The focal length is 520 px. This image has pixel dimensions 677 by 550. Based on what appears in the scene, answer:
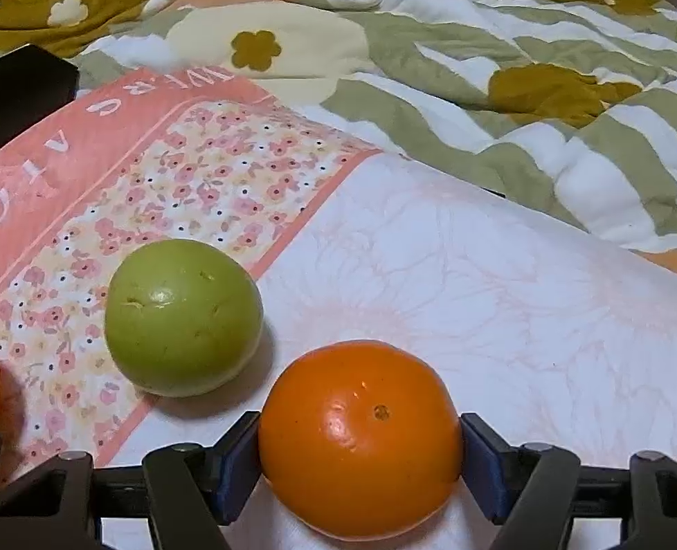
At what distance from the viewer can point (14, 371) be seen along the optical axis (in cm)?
18.9

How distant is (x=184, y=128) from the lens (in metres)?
0.27

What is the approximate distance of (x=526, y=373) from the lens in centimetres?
18.4

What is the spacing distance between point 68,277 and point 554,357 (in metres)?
0.21

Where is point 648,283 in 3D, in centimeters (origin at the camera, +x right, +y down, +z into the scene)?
(14.4, 0.2, 21.0)

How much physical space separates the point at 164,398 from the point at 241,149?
13.7 centimetres

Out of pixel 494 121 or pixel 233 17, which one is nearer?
pixel 494 121

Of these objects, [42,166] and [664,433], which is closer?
[664,433]

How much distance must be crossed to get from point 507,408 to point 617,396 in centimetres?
4.7

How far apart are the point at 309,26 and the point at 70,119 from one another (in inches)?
17.18

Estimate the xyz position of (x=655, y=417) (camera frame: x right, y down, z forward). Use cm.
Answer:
(12.4, 5.4, 16.9)

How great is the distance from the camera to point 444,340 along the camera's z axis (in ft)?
0.64

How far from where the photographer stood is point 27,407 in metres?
0.18

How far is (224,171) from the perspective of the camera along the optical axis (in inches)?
9.90

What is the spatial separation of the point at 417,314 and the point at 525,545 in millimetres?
142

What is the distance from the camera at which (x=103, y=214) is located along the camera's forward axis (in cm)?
23.9

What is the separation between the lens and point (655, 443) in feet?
0.54

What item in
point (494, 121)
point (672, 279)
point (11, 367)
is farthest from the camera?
point (494, 121)

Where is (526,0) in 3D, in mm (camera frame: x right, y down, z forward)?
(320, -484, 769)

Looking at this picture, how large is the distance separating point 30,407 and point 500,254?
0.685ft

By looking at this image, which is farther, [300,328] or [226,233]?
[226,233]

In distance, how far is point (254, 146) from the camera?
26.1 cm

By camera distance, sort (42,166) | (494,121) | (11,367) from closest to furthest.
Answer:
(11,367), (42,166), (494,121)
